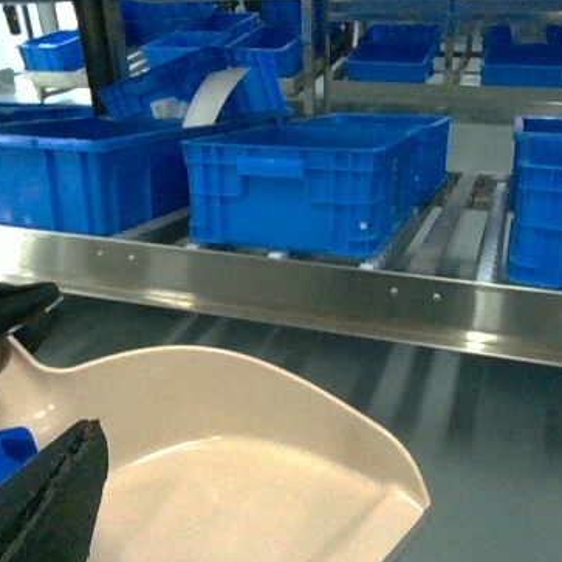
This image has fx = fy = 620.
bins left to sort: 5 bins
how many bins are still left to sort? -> there are 5 bins left to sort.
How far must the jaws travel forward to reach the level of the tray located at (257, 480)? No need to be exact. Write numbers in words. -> sixteen centimetres
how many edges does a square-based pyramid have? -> a square-based pyramid has eight edges.
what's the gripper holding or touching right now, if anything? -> it looks like it's holding a smooth beige scoop-shaped item.
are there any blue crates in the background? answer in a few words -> yes, quite a few
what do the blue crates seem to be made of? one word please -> plastic
